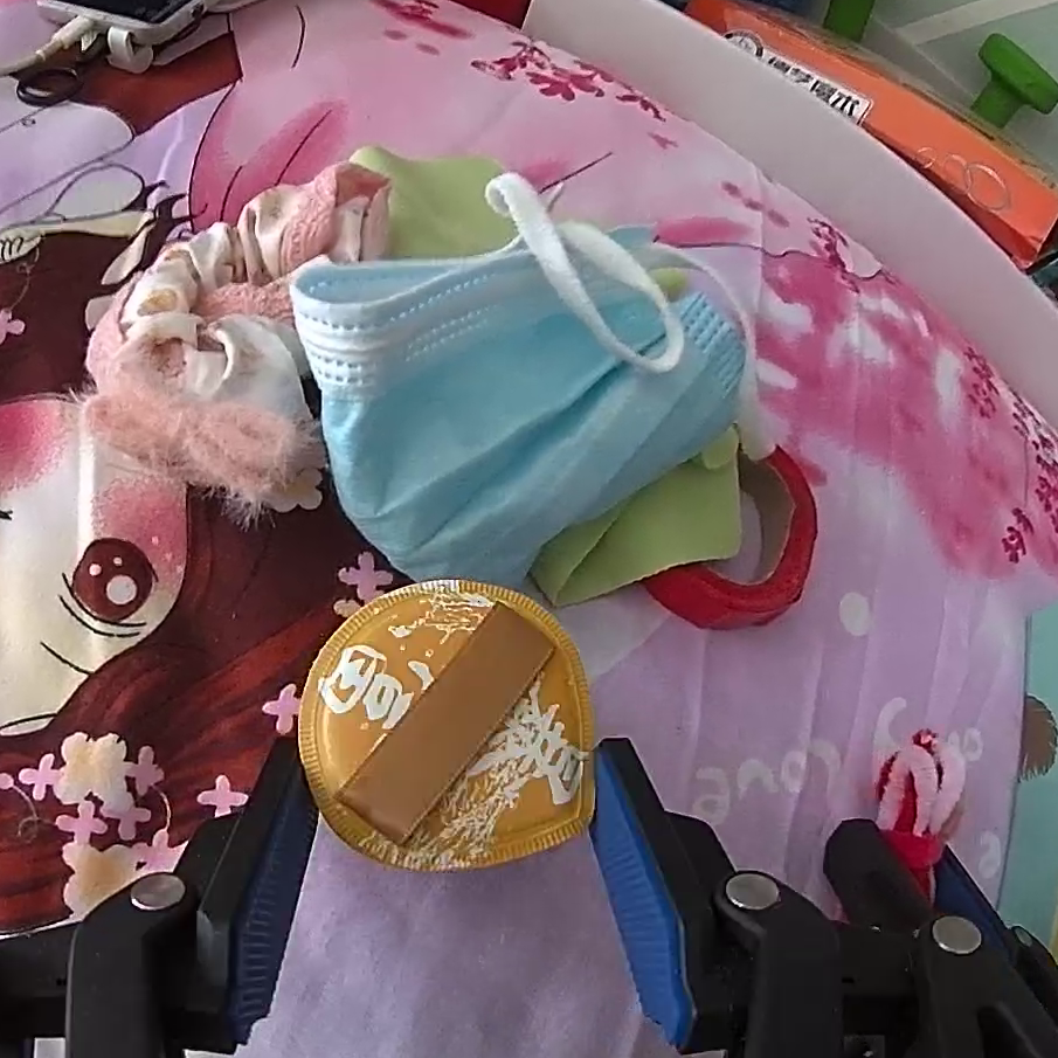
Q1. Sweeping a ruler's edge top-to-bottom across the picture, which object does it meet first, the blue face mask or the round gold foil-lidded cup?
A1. the blue face mask

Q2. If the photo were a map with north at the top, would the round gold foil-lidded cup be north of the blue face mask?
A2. no

